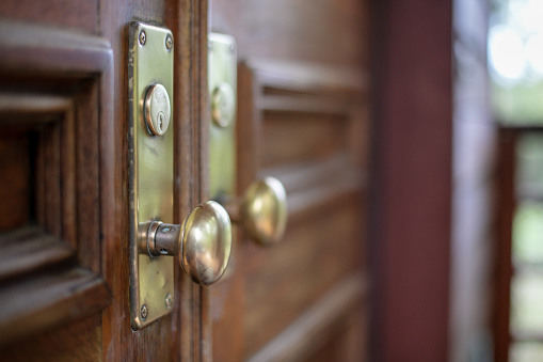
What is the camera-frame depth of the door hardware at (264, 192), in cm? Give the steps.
Edges: (209, 34), (278, 241)
Actual span across the line of sight ≈ 17.8 cm
Span in the image = √((278 − 209)² + (241 − 34)²) = 218 px
Focal length ≈ 540 px
Depth = focal length × actual span ÷ span in the image = 540 × 17.8 ÷ 218 = 44.1 cm
